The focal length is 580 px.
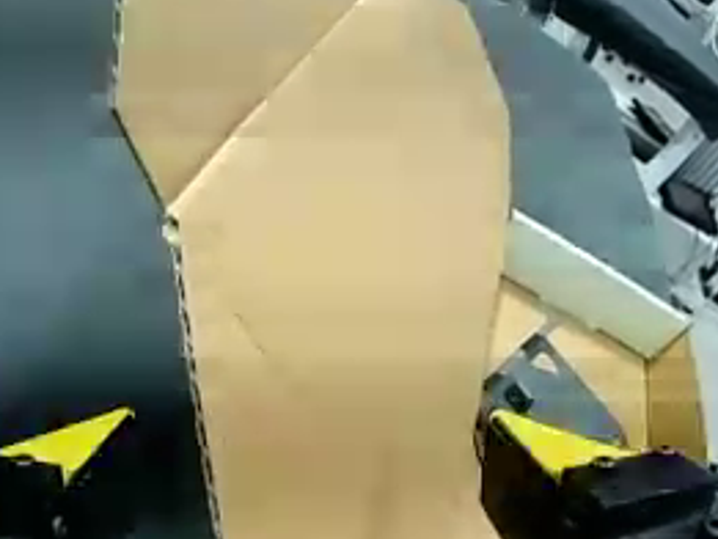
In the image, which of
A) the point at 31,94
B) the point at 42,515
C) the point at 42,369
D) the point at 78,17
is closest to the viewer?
the point at 42,515

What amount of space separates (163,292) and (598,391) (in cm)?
22.9

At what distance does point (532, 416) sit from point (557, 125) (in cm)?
33.0

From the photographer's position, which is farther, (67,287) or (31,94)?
(31,94)

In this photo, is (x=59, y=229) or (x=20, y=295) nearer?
(x=20, y=295)

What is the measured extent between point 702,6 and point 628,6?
9.605 feet

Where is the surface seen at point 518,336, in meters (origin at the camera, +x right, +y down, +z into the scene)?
(0.082, 0.036, 0.292)

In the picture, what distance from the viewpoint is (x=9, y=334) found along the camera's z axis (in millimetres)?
179

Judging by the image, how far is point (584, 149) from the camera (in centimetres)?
48.3

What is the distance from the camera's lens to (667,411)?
0.291 metres

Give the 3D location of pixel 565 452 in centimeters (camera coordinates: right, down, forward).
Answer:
(3.4, 3.1, 8.9)

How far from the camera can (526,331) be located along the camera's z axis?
297mm

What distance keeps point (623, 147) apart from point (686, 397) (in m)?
0.333

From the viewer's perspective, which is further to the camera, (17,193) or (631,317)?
(631,317)

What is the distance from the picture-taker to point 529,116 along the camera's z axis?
0.470 meters

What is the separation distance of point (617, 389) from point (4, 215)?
1.051ft

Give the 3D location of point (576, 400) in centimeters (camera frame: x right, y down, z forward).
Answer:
(10.3, 6.3, 25.8)

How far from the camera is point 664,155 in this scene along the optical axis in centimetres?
142.3

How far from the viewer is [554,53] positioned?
62.4 cm

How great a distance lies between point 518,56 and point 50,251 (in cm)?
50.1

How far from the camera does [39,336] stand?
18.4cm

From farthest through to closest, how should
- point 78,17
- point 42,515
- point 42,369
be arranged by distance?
1. point 78,17
2. point 42,369
3. point 42,515

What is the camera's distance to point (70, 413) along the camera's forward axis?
0.574 ft
